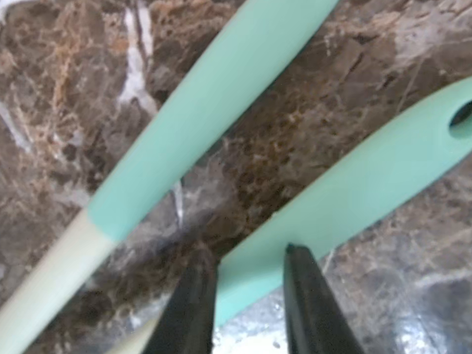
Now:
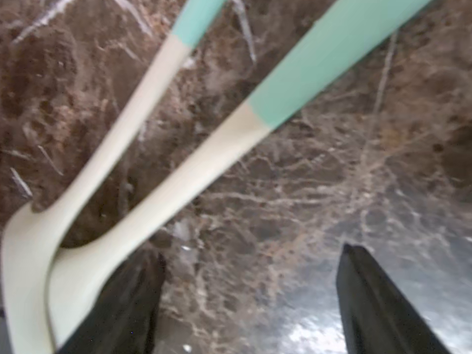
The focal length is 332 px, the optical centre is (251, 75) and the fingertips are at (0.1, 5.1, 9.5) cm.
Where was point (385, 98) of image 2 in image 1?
[326, 285]
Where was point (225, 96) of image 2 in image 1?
[134, 252]
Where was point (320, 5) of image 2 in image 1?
[269, 173]
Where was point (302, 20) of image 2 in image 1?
[247, 185]
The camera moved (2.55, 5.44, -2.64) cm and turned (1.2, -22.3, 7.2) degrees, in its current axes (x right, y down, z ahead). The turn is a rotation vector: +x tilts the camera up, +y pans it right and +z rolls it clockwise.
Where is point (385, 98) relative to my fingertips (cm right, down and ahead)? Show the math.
Match in image 1: (326, 285)
Lens distortion: small
Corrected for the turn = (326, 285) rotated by (-1.2, 22.3, -7.2) degrees = (522, 318)
Disparity in y = 318 - 98 = 220 px
Pixels from centre = 318 - 75 = 243 px
Depth = (focal length * move down - pixels from centre * move ahead) / disparity = (332 * 5.44 - 243 * (-2.64)) / 220 = (1806.08 - (-641.52)) / 220 = 2447.6 / 220 = 11.1 cm
Right of the camera = (x - centre x) * depth / focal length = (385 - 251) * 11.1 / 332 = 4.5 cm
Down from the camera = (y - centre y) * depth / focal length = (98 - 75) * 11.1 / 332 = 0.8 cm
Offset = (right, down, depth) - fingertips = (4.5, 0.8, 11.1) - (0.1, 5.1, 9.5) = (4.4, -4.3, 1.6) cm
Between the fingers? no
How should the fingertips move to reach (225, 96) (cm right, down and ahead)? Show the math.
Match in image 1: (134, 252)
Lens distortion: small
Corrected for the turn = (134, 252) rotated by (-1.2, 22.3, -7.2) degrees = (289, 258)
Disparity in y = 258 - 96 = 162 px
Pixels from centre = 258 - 75 = 183 px
Depth = (focal length * move down - pixels from centre * move ahead) / disparity = (332 * 5.44 - 183 * (-2.64)) / 162 = (1806.08 - (-483.12)) / 162 = 2289.2 / 162 = 14.1 cm
Right of the camera = (x - centre x) * depth / focal length = (225 - 251) * 14.1 / 332 = -1.1 cm
Down from the camera = (y - centre y) * depth / focal length = (96 - 75) * 14.1 / 332 = 0.9 cm
Offset = (right, down, depth) - fingertips = (-1.1, 0.9, 14.1) - (0.1, 5.1, 9.5) = (-1.2, -4.2, 4.6) cm
Between the fingers? no
